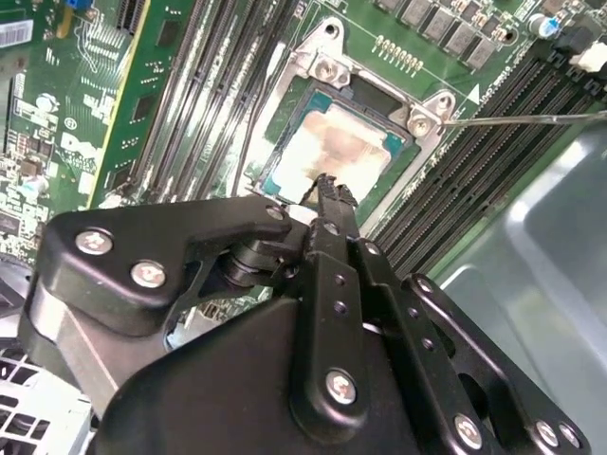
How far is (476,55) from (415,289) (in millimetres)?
96

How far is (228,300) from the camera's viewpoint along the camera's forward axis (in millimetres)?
229

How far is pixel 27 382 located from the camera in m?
0.228

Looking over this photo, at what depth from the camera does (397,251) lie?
0.661ft

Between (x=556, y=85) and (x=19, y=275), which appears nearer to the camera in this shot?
(x=556, y=85)

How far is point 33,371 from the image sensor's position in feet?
0.770

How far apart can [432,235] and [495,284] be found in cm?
3.8

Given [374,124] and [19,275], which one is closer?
[374,124]

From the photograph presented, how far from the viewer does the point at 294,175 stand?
0.561 feet

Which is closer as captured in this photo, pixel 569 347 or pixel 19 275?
pixel 569 347

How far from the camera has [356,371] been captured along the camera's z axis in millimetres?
67

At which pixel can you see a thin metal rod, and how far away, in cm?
(531, 118), 15.8 cm

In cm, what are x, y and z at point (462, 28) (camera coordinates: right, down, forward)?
(6.0, -7.3, 13.9)

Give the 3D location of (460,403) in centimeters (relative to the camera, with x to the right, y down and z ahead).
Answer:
(3.1, 3.4, 7.2)

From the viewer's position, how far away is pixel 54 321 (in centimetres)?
6.8

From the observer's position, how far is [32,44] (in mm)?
123

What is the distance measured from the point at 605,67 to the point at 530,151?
0.042 metres

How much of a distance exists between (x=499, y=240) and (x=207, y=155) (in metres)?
0.148

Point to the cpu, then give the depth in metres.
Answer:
(342, 152), 0.164 metres
